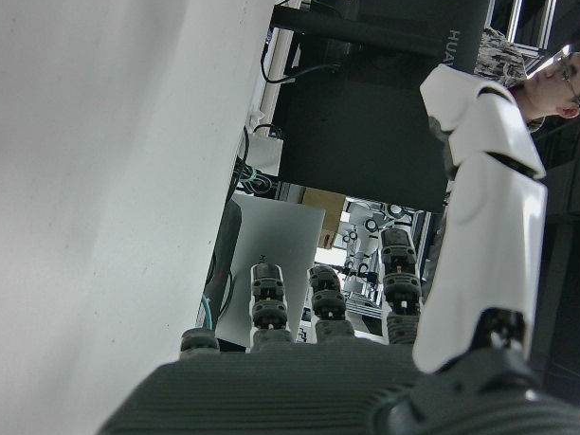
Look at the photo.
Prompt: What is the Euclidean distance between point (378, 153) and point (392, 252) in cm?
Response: 62

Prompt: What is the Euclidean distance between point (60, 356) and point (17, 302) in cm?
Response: 7

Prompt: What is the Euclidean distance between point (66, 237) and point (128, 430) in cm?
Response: 19

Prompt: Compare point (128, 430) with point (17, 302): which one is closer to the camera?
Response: point (128, 430)

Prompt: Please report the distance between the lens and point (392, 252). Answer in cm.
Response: 22

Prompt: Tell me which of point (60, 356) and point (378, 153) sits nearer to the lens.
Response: point (60, 356)

